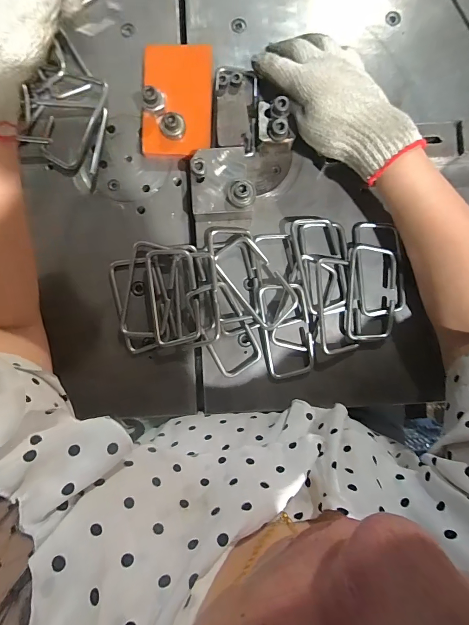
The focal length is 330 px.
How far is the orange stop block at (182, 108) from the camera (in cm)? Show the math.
Edge pixels: (179, 44), (175, 158)
Real size ≈ 12.8 cm
Apparent size = √((179 - 175)² + (158 - 44)²) = 114 px
Distance = focal length · real size / apparent size = 330 · 12.8 / 114 = 37.1 cm
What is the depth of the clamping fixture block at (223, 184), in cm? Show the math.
Edge pixels: (223, 148), (224, 220)
Real size ≈ 7.8 cm
Apparent size = √((224 - 223)² + (220 - 148)²) = 72 px
Distance = focal length · real size / apparent size = 330 · 7.8 / 72 = 35.8 cm
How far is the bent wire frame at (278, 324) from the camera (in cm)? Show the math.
Edge pixels: (278, 275), (301, 375)
Real size ≈ 11.4 cm
Apparent size = √((301 - 278)² + (375 - 275)²) = 103 px
Distance = focal length · real size / apparent size = 330 · 11.4 / 103 = 36.5 cm
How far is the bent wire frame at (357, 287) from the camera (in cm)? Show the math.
Edge pixels: (374, 246), (368, 341)
Real size ≈ 10.6 cm
Apparent size = √((374 - 368)² + (341 - 246)²) = 95 px
Distance = focal length · real size / apparent size = 330 · 10.6 / 95 = 36.8 cm
